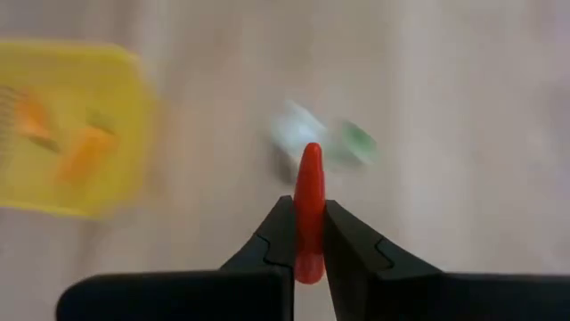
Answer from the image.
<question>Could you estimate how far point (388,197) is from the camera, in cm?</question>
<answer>It's roughly 21.7 cm from the lens.</answer>
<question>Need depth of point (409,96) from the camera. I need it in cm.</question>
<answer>I'd say 22.9 cm.</answer>
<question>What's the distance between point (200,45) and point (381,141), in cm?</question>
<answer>roughly 17.6 cm</answer>
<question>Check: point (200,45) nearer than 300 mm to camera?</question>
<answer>yes</answer>
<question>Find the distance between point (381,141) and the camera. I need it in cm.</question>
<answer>22.5 cm, roughly.</answer>
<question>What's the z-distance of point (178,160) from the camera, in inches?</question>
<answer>Maybe 9.3 in.</answer>
